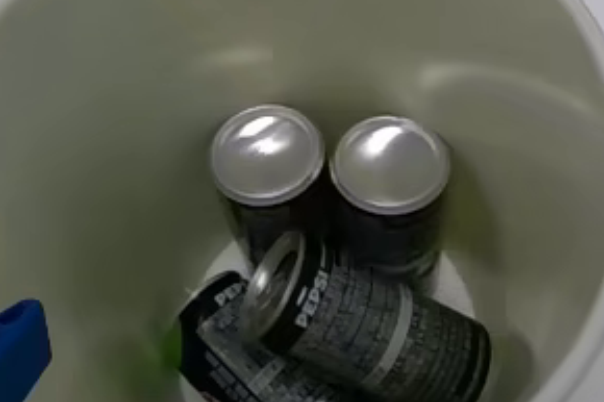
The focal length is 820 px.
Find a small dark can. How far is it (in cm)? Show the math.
Position in the image: (392, 188)
Edges: (338, 191), (441, 205)
Apparent size = √((441 − 338)² + (205 − 191)²) = 104 px
True size ≈ 4.1 cm
Depth = focal length × true size / apparent size = 820 × 4.1 / 104 = 32.3 cm
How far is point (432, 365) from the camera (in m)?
0.313
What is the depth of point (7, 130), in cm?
27.4
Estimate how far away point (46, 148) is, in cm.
29.2
